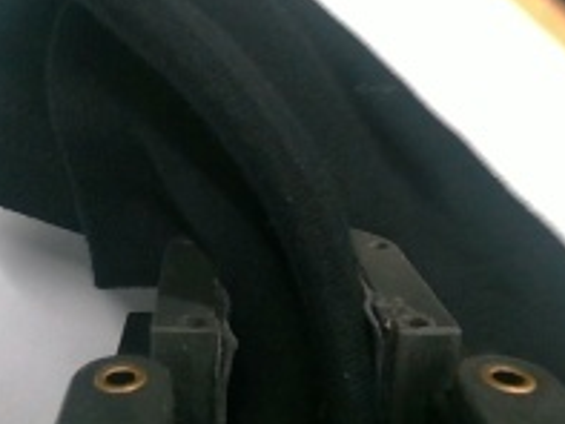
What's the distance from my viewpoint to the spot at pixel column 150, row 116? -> approximately 8.9 centimeters
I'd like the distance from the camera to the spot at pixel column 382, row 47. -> approximately 24.9 centimeters
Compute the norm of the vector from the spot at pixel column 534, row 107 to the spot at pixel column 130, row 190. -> approximately 22.3 centimeters
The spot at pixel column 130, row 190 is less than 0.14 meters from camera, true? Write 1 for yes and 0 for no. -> 1
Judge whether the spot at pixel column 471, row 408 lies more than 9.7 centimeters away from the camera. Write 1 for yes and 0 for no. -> 0
